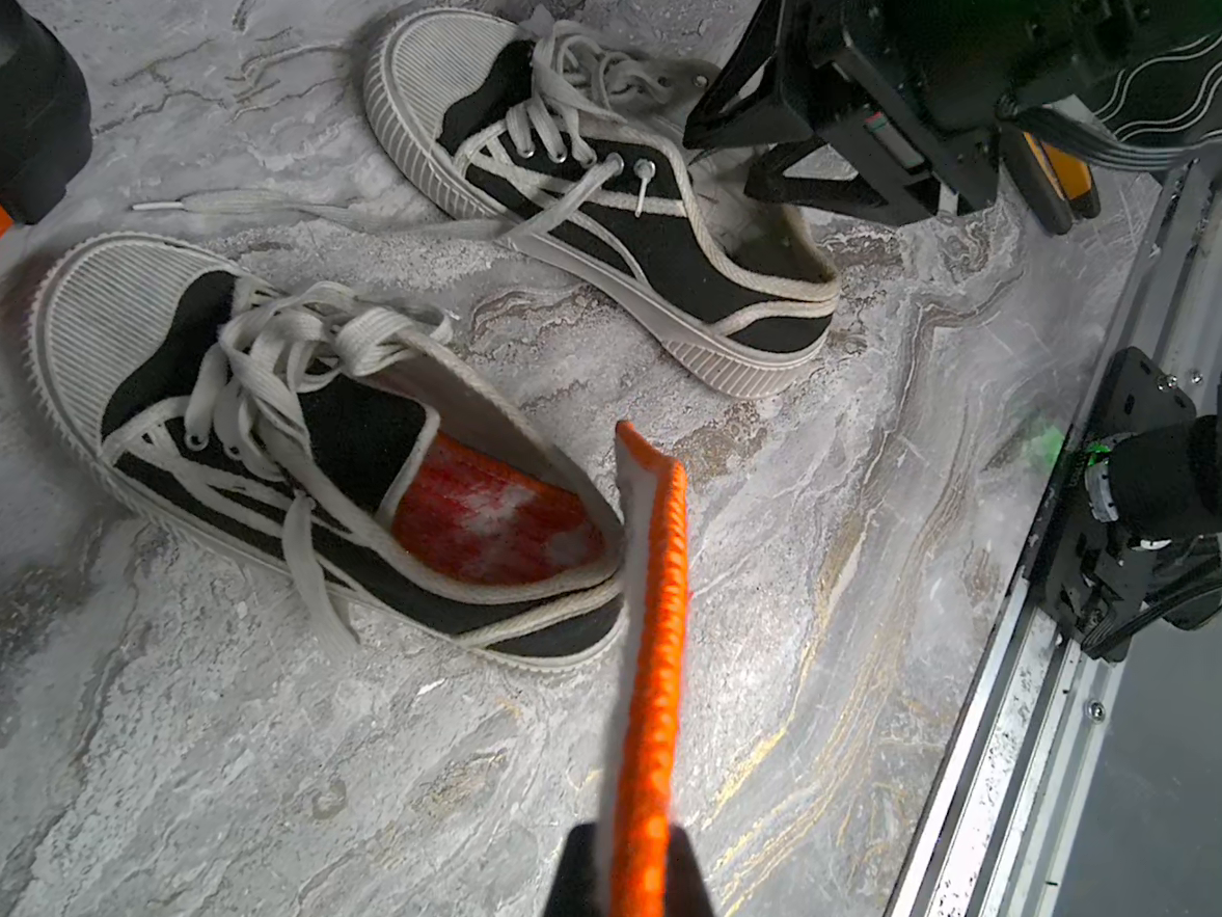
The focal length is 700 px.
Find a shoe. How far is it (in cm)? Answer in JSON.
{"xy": [281, 422], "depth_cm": 22.3}
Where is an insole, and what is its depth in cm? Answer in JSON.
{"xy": [489, 526], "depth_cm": 27.2}
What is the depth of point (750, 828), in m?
0.325
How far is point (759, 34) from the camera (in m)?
0.284
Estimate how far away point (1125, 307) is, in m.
0.498
